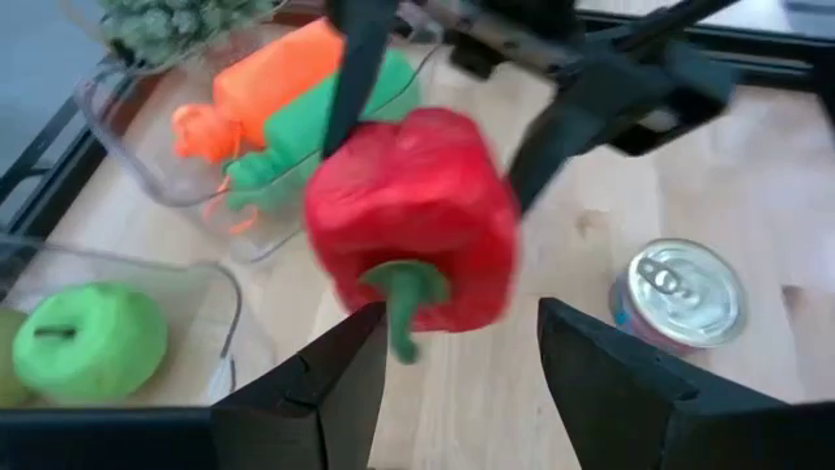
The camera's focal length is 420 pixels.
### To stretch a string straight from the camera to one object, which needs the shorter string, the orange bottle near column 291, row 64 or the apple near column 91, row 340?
the apple

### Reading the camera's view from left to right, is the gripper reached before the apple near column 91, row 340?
no

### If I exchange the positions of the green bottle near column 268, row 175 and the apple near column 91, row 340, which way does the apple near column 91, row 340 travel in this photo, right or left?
right

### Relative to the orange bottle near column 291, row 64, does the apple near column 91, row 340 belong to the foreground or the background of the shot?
the foreground

